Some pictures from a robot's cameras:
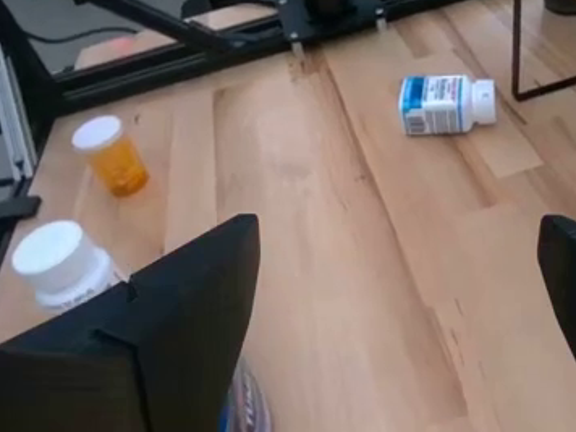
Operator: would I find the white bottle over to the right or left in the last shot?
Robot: right
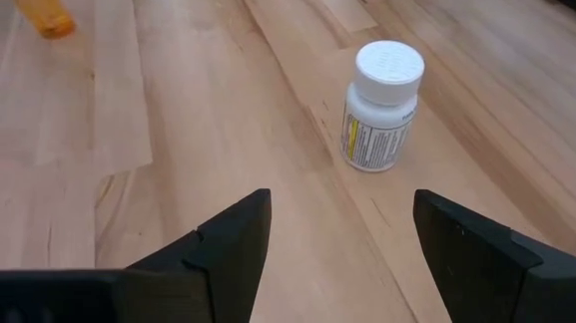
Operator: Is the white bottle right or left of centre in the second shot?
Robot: right
